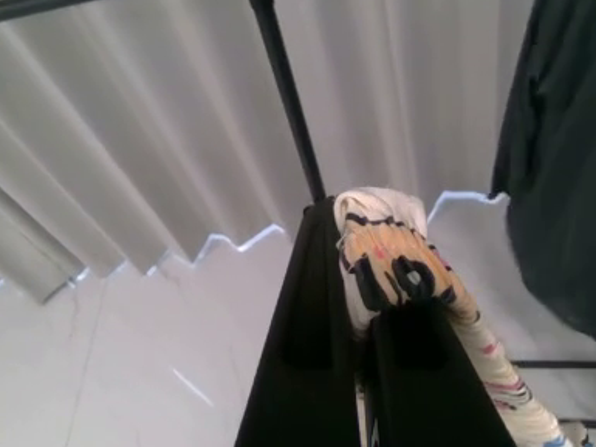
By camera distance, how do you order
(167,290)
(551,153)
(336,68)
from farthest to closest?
(167,290)
(336,68)
(551,153)

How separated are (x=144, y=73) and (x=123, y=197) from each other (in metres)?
0.441

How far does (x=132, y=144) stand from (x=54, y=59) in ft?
0.948

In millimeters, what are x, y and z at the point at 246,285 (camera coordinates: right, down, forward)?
(-160, 196, 1588)

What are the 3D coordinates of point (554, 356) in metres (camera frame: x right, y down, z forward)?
(0.641, 0.332, 1.239)

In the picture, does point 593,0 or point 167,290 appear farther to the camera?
point 167,290

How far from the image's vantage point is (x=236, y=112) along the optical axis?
50.30 inches

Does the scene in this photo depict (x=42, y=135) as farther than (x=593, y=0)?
Yes

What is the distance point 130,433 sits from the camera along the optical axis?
1382mm

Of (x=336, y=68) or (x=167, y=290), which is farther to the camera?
(x=167, y=290)

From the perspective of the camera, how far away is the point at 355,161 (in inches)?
57.73

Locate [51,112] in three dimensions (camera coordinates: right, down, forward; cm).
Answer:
(-60.0, -27.2, 122.3)

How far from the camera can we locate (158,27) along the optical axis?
1092 millimetres

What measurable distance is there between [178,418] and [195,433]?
7.2cm

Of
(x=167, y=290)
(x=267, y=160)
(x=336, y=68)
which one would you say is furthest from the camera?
(x=167, y=290)

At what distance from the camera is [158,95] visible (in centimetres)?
122.5

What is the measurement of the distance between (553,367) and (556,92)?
0.829 meters

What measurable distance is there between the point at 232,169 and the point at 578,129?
38.37 inches

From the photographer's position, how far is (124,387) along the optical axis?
1472 millimetres

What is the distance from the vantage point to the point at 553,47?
0.625 m

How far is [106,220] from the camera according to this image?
5.006ft

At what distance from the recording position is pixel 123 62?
45.32 inches

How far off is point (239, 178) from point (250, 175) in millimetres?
34
